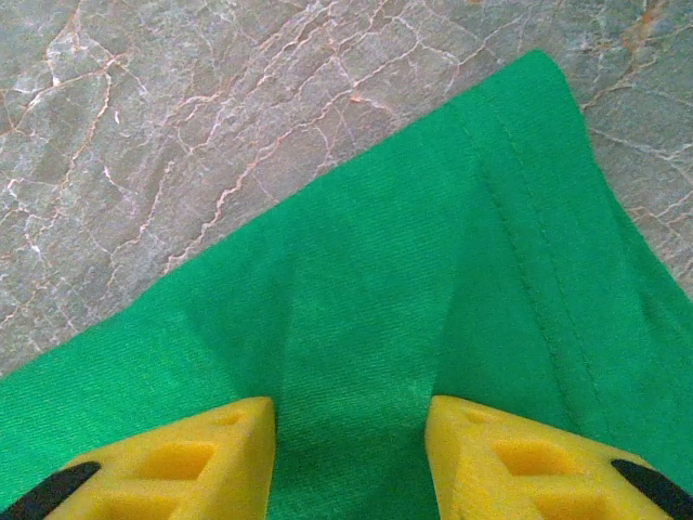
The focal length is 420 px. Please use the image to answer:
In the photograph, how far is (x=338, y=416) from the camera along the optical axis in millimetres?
93

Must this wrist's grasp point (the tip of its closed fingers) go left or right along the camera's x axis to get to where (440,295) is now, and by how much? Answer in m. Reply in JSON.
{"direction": "right", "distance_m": 0.019}

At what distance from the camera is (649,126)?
0.090 metres

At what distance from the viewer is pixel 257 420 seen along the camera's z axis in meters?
0.078

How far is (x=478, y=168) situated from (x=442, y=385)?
4.7 cm

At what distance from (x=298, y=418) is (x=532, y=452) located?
0.159 ft

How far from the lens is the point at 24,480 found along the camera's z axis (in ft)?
0.333

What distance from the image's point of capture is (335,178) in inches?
3.80

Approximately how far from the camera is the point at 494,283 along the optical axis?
9.1cm

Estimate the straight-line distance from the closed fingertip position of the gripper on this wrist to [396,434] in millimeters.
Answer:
10

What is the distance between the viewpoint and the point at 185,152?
0.104 metres

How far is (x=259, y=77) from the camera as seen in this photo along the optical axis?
102 millimetres

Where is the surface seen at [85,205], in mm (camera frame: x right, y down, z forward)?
(-68, -13, 107)

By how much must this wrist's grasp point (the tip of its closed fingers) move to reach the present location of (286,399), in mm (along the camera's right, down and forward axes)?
(-15, -3, 1)

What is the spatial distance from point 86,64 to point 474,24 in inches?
3.82

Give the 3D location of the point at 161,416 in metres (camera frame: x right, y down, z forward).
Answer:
(-0.044, 0.037, 0.098)

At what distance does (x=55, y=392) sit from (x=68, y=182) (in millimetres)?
52

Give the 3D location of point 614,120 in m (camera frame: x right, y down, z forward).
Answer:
(0.057, -0.029, 0.091)

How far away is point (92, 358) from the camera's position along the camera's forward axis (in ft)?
0.329

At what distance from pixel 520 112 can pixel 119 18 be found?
0.101m

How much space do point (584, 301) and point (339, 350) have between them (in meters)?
0.053

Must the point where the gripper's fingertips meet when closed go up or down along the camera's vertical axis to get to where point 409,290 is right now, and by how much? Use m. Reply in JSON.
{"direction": "up", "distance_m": 0.028}
